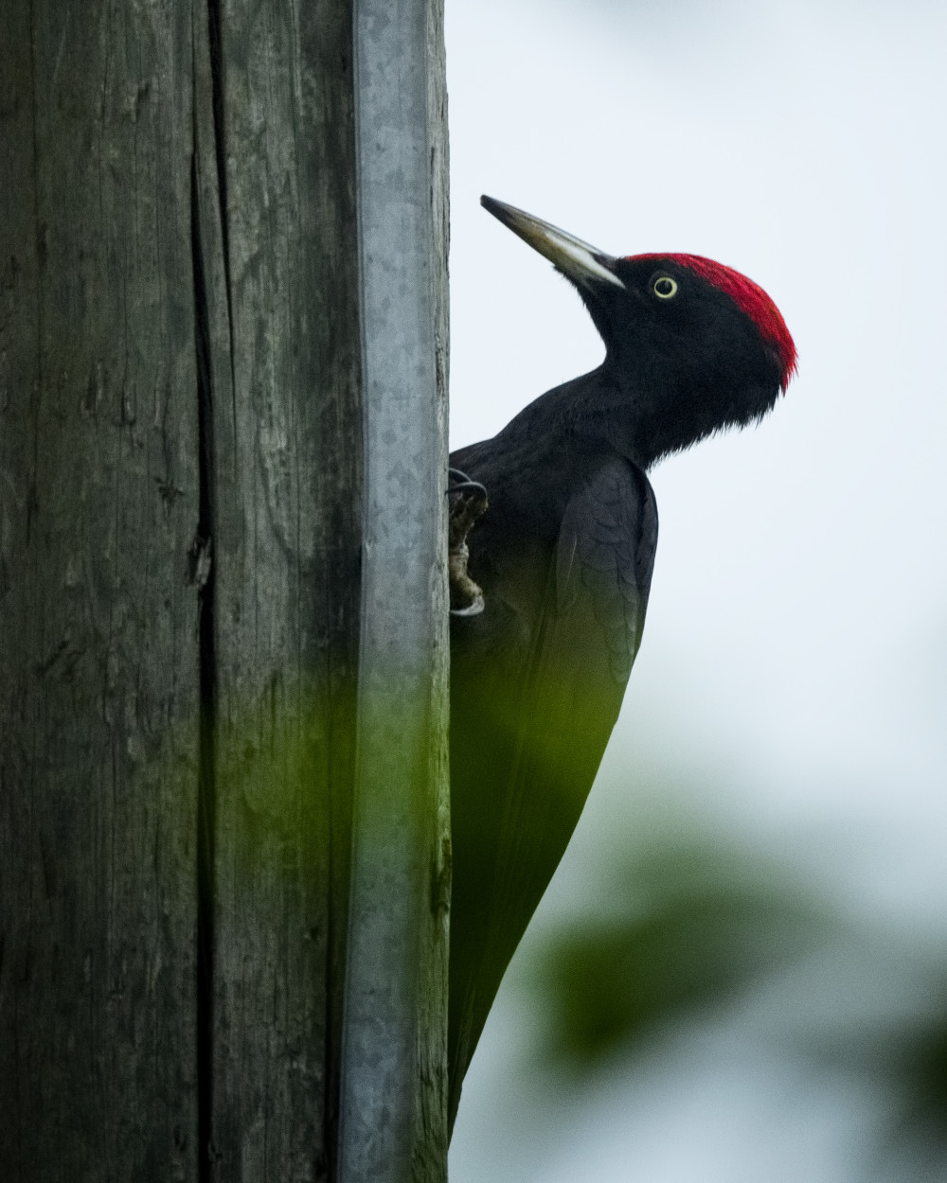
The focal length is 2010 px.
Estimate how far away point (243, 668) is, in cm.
51.1
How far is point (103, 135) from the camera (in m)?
0.513
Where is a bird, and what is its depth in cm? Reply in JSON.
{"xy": [576, 573], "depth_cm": 80.0}
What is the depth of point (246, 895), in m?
0.508
